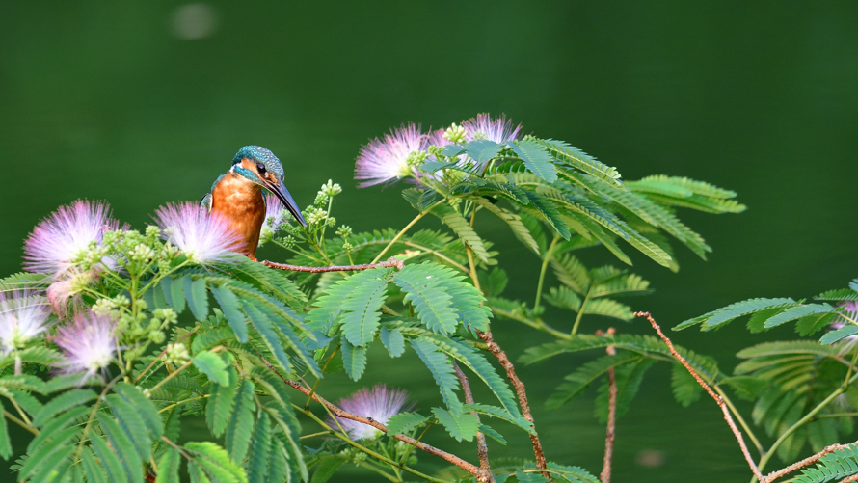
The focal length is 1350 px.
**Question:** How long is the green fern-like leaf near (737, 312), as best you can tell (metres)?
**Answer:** 0.098 m or so.

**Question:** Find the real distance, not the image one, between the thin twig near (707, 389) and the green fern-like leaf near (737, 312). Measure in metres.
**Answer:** Roughly 0.068 m in a straight line.

